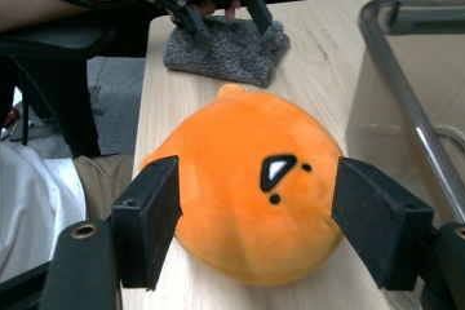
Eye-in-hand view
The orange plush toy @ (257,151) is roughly 118 mm across.
